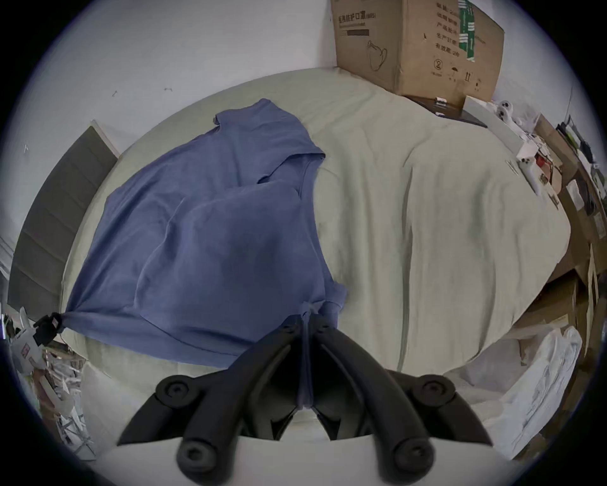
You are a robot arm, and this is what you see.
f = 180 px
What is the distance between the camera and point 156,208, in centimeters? 23.1 centimeters, roughly.
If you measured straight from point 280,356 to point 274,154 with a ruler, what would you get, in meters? They're about 0.249 meters apart.
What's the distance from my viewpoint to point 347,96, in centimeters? Point 347,96 sits about 35.6 centimeters away.
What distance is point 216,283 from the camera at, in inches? Point 216,283 sits about 6.0 inches away.
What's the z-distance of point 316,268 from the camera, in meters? I'd estimate 0.150 meters.
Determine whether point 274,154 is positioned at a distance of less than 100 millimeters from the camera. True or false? false
